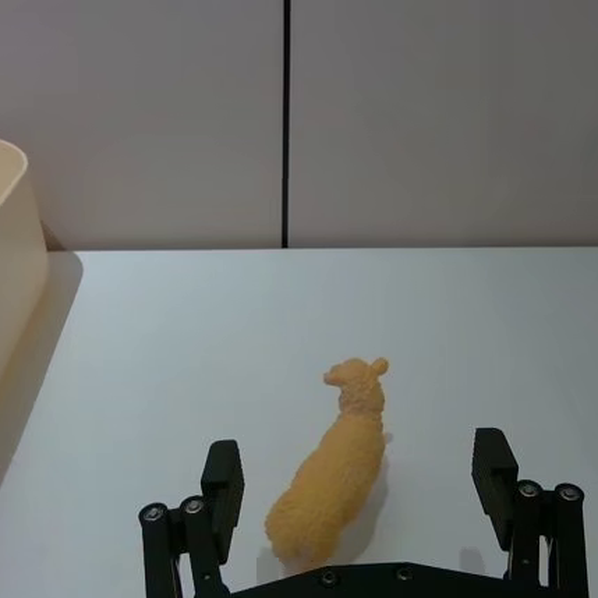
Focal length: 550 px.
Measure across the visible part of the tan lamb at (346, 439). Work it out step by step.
True size ≈ 8.8 cm
Opposite edges: (295, 564), (379, 359)
Apparent size = √((379 - 295)² + (564 - 359)²) = 222 px
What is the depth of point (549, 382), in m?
0.34
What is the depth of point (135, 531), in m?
0.24
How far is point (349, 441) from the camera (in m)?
0.21
